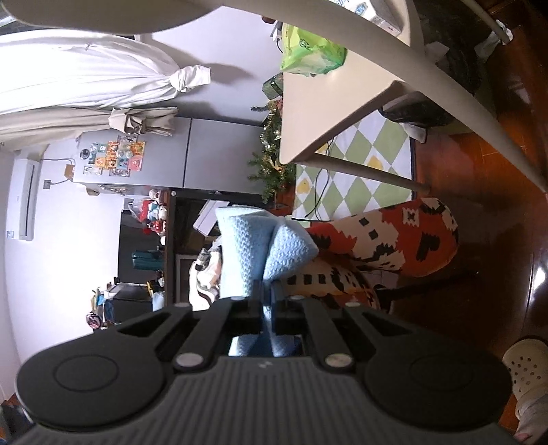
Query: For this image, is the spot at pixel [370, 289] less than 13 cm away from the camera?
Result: No
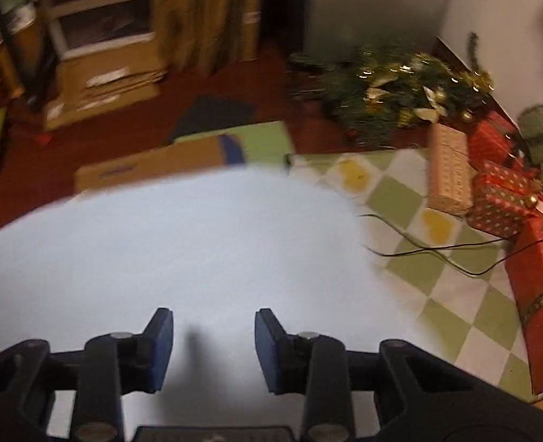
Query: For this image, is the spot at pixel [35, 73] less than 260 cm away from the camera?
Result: Yes
